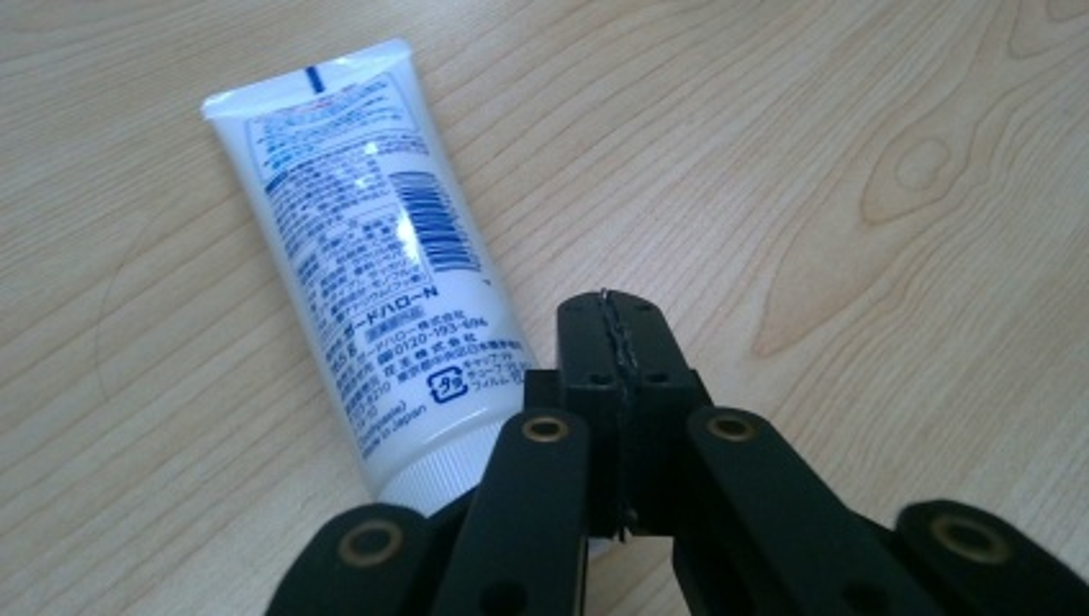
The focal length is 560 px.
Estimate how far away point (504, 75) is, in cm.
17.9
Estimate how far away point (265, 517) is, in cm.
12.3
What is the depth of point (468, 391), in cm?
9.8
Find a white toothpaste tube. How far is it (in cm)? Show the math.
Position in the image: (327, 129)
Endpoints: (298, 314), (479, 235)
Size in pixels = √((479 − 298)² + (314 − 235)²) = 197 px
Actual size ≈ 4.3 cm
Distance = focal length × actual size ÷ size in pixels = 560 × 4.3 ÷ 197 = 12.2 cm
